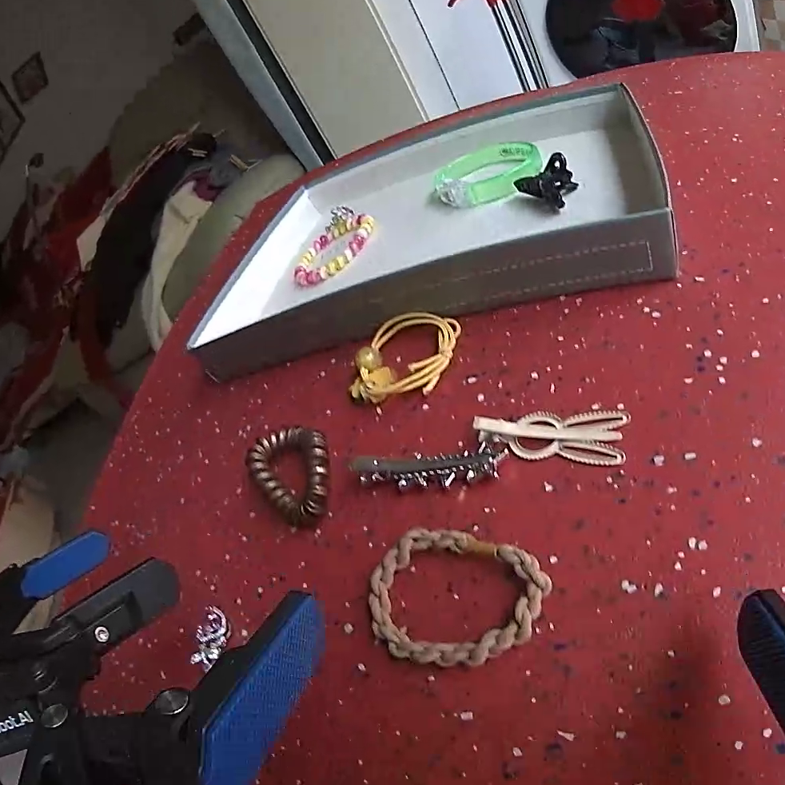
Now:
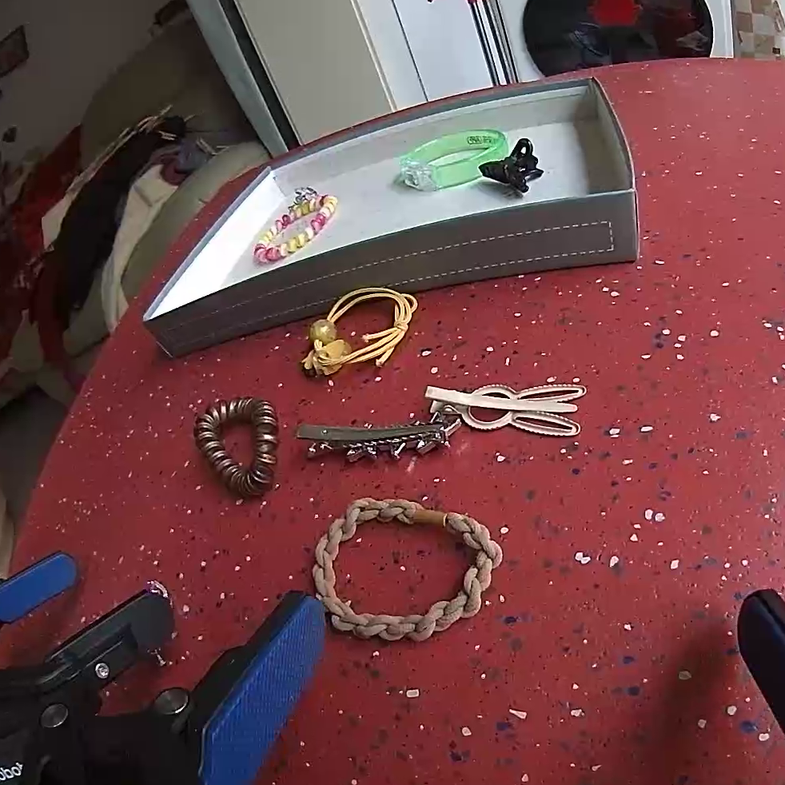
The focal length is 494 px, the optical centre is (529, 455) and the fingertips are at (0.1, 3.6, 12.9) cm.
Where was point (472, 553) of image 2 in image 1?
[522, 584]
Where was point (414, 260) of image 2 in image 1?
[456, 284]
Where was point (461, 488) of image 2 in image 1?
[511, 519]
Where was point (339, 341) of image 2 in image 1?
[385, 368]
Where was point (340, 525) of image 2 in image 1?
[394, 555]
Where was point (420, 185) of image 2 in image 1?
[456, 202]
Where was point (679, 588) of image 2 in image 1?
[720, 616]
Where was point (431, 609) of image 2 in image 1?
[484, 637]
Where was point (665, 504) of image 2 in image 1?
[708, 533]
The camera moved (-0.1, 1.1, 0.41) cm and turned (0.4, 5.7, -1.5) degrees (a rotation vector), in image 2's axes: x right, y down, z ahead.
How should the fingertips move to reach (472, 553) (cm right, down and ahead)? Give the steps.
Match in image 1: (522, 584)
Lens distortion: small
Without the rotation = (522, 584) rotated by (-0.4, -5.7, 1.5) degrees = (469, 588)
Disparity in y = 588 - 553 = 35 px
Pixels from centre = 588 - 455 = 133 px
Depth = (focal length * move down - pixels from centre * move ahead) / disparity = (494 * 1.1 - 133 * 0.41) / 35 = (543.4 - 54.53) / 35 = 488.87 / 35 = 14.0 cm
Right of the camera = (x - centre x) * depth / focal length = (472 - 529) * 14.0 / 494 = -1.6 cm
Down from the camera = (y - centre y) * depth / focal length = (553 - 455) * 14.0 / 494 = 2.8 cm
From the fingertips = (right, down, depth) - fingertips = (-1.6, 2.8, 14.0) - (0.1, 3.6, 12.9) = (-1.7, -0.8, 1.1) cm
If I closed now, would that point be between the fingertips? maybe
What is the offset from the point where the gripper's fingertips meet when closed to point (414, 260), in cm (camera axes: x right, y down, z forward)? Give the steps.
Match in image 1: (456, 284)
Lens distortion: too large to triangulate
Depth ~ 20.2 cm
Right of the camera ~ -5.1 cm
Down from the camera ~ -8.7 cm
From the fingertips = (right, down, depth) - fingertips = (-5.1, -8.7, 20.2) - (0.1, 3.6, 12.9) = (-5.2, -12.3, 7.3) cm
If I closed now, would that point be between the fingertips? no
